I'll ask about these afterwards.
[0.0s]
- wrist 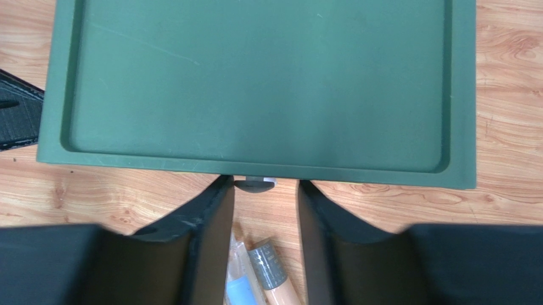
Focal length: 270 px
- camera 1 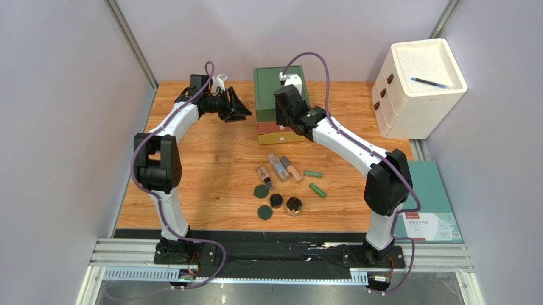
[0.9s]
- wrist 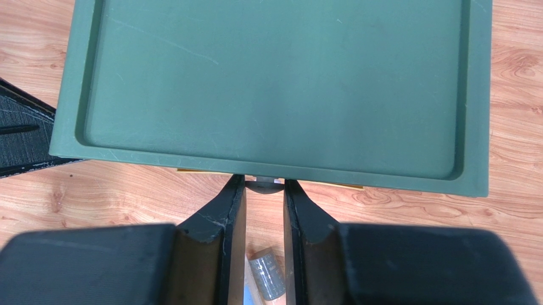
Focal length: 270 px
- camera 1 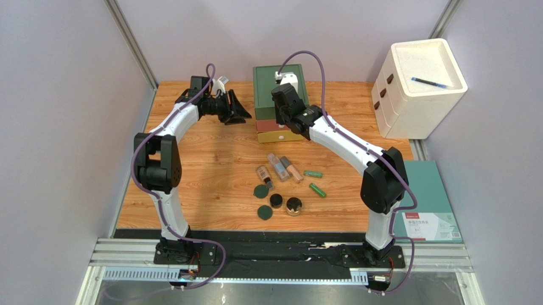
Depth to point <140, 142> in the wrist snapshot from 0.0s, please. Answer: Approximately 11.6cm
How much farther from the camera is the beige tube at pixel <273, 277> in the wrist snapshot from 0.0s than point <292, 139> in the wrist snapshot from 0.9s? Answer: 18.1cm
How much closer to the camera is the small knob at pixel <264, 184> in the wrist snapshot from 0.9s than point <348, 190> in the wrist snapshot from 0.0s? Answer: 19.7cm
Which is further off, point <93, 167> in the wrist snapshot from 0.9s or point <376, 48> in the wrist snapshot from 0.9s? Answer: Point <93, 167> in the wrist snapshot from 0.9s
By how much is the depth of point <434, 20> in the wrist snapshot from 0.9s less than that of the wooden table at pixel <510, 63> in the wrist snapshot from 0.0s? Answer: 21.6cm
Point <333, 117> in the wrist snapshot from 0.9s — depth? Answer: Approximately 11.1cm
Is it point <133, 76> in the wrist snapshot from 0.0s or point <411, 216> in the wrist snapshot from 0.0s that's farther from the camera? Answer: Point <411, 216> in the wrist snapshot from 0.0s
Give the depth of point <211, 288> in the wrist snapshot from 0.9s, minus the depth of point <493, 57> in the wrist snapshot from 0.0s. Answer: -27.0cm
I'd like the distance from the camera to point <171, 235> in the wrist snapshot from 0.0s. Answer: Approximately 7.0cm
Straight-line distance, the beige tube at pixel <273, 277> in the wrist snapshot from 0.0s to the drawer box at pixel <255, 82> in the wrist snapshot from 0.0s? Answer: Approximately 24.0cm
